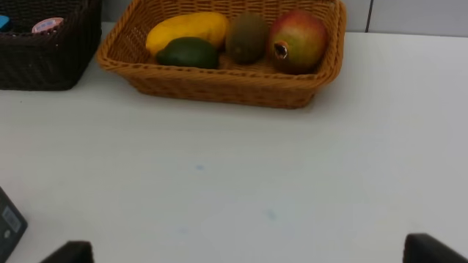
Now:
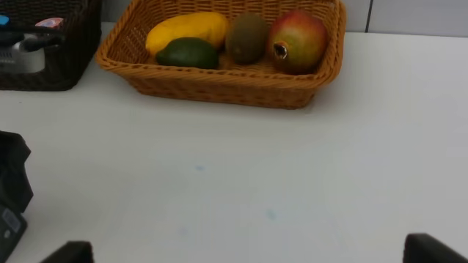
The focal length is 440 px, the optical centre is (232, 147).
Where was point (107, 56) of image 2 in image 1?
[107, 56]
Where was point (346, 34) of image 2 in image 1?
[346, 33]
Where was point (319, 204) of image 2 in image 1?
[319, 204]
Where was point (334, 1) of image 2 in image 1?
[334, 1]
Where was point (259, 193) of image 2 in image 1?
[259, 193]
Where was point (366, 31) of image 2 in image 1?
[366, 30]
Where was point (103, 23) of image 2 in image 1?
[103, 22]
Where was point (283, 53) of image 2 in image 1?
[283, 53]
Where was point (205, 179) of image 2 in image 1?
[205, 179]
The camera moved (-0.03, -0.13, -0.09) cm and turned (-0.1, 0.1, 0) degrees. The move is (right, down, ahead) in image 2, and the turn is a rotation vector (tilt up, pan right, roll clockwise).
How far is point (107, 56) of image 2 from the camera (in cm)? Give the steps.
In image 1: (107, 56)
Lens distortion: small
With the camera's turn undone = (107, 56) rotated by (0.1, -0.1, 0) degrees = (106, 55)
Disparity in x = 106 - 107 = -1 px, too small to triangulate
Depth ≈ 54.6 cm
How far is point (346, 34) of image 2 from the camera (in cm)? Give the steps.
In image 1: (346, 33)
Lens distortion: small
With the camera's turn undone = (346, 33) rotated by (0.1, -0.1, 0) degrees = (345, 32)
Disparity in y = 32 - 34 = -2 px, too small to triangulate
Depth ≈ 66.0 cm
